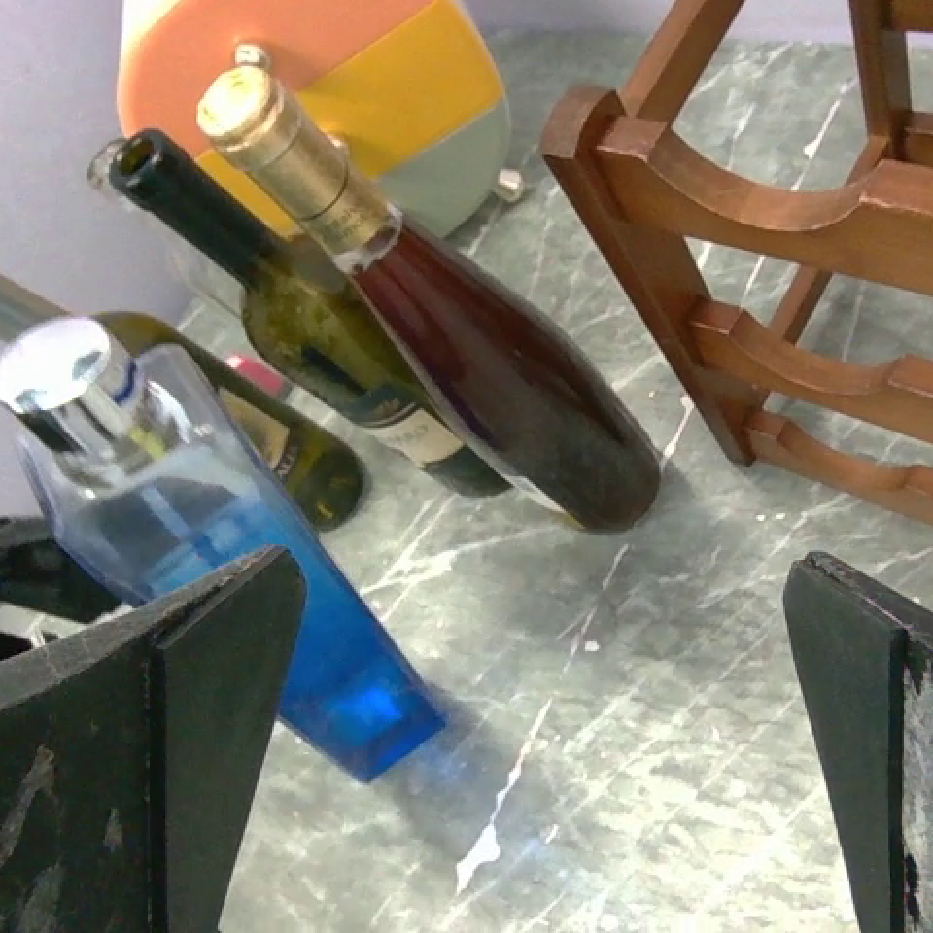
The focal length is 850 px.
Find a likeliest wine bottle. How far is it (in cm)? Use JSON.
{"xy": [516, 387], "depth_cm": 37.5}
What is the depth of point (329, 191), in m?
0.277
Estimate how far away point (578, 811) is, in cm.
45.2
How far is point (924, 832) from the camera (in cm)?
9.0
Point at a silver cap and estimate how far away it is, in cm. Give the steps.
Position in the image: (65, 380)
Opposite edges: (22, 337), (129, 436)
Size in pixels = √((129 − 22)² + (436 − 337)²) = 146 px
Actual size ≈ 4.0 cm
Distance from the camera = focal length × actual size ÷ size in pixels = 850 × 4.0 ÷ 146 = 23.3 cm
